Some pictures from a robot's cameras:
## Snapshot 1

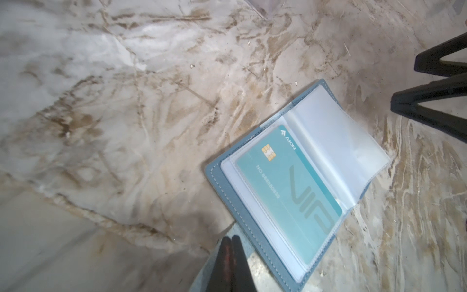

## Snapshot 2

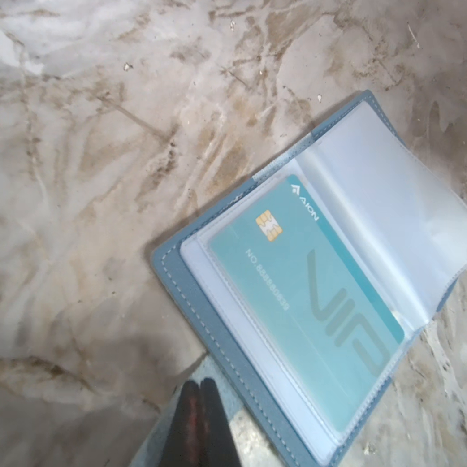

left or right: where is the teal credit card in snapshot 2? Right
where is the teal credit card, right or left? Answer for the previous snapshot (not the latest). Right
